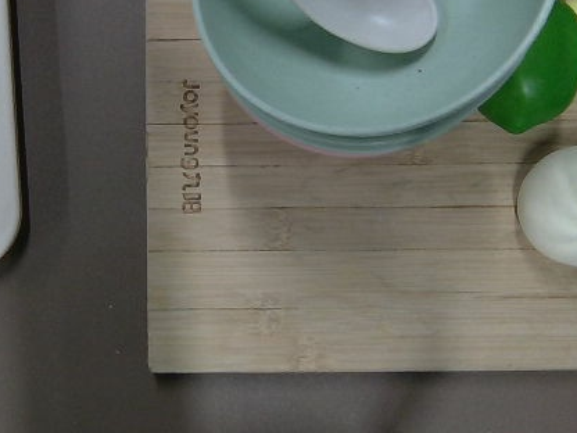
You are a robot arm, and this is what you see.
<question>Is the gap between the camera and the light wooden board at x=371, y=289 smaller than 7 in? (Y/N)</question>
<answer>N</answer>
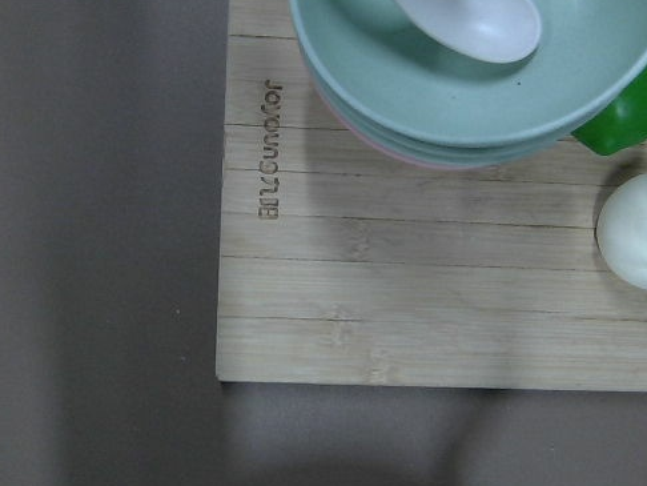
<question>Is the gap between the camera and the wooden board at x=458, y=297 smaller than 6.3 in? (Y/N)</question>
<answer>N</answer>
